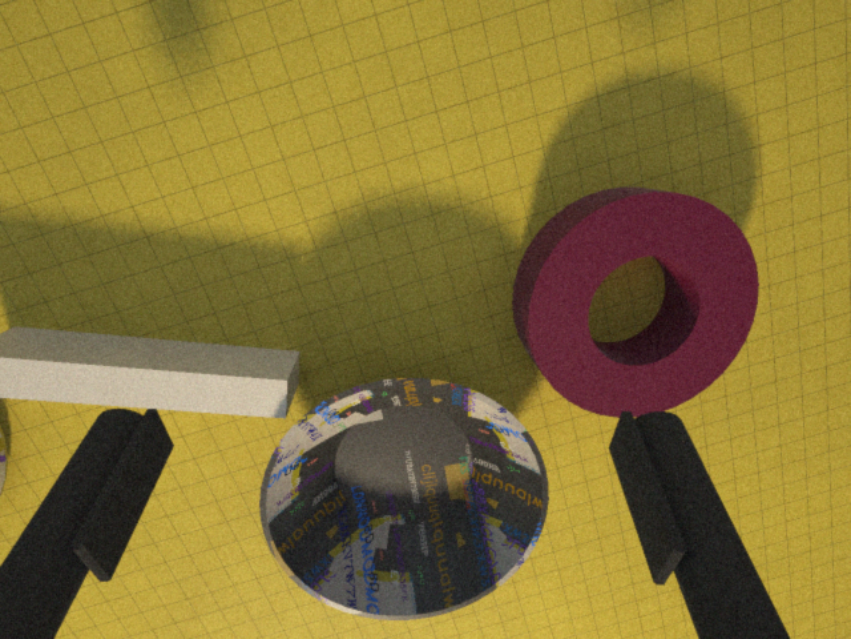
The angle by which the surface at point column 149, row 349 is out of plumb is 0°.
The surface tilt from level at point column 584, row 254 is 0°.
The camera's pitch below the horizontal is 71°.
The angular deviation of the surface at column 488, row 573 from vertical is 34°.
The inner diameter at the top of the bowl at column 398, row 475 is 0.079 m.
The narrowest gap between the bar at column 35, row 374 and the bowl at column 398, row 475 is 0.005 m.
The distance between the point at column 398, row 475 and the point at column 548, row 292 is 0.078 m.
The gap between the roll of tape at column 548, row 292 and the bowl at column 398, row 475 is 0.015 m.
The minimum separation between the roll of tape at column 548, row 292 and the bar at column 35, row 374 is 0.068 m.
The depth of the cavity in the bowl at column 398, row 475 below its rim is 0.021 m.
